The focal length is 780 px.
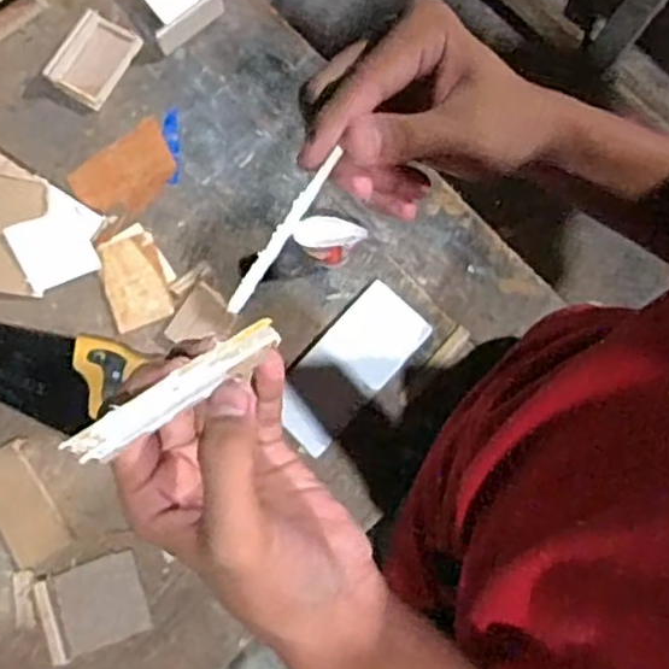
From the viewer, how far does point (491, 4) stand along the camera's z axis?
1579 millimetres

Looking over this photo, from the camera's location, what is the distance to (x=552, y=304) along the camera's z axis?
76.9cm

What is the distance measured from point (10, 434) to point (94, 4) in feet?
1.510

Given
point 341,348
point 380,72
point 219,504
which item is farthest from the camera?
point 341,348

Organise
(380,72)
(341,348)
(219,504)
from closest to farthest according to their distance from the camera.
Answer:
(219,504)
(380,72)
(341,348)

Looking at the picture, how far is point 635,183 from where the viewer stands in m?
0.400

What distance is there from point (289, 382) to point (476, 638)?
0.354m

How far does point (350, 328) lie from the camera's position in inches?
29.66

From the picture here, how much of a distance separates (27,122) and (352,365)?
0.427 m

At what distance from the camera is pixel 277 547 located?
300 mm

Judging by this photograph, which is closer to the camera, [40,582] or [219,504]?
[219,504]

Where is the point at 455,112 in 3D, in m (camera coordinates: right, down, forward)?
(0.051, -0.095, 0.330)

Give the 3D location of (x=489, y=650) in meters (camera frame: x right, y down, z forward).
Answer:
(0.080, 0.163, 0.420)

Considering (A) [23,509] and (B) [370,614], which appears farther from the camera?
(A) [23,509]

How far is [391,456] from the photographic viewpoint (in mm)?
781

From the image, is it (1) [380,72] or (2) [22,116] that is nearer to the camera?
(1) [380,72]

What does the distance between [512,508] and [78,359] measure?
482 mm

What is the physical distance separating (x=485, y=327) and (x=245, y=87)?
345 mm

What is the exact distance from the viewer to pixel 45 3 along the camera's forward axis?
80.9cm

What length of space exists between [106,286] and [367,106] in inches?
20.79

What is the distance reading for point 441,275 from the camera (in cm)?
78.1

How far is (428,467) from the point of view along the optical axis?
0.652 m

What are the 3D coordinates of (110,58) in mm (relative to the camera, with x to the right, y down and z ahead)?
(-233, -287, 792)
